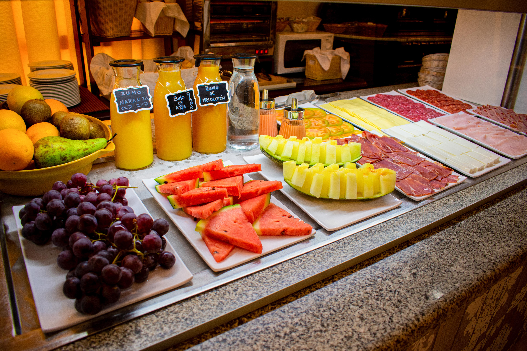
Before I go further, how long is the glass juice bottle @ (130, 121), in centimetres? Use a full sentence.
The span of the glass juice bottle @ (130, 121) along its longest direction is 23.2 cm.
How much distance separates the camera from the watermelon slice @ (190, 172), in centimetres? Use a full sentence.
The picture puts the watermelon slice @ (190, 172) at a depth of 93.4 cm.
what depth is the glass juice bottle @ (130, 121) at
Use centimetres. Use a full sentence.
Along the camera's viewing axis, the glass juice bottle @ (130, 121) is 98.4 cm out.
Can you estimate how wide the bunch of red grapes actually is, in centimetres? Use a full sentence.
The breadth of the bunch of red grapes is about 20.4 cm.
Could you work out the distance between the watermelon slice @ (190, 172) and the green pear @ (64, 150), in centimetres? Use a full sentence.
Taking depth into account, the watermelon slice @ (190, 172) and the green pear @ (64, 150) are 23.6 cm apart.
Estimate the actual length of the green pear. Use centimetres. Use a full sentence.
The object referred to as the green pear is roughly 13.7 cm long.
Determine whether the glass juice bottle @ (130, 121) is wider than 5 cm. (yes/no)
Yes
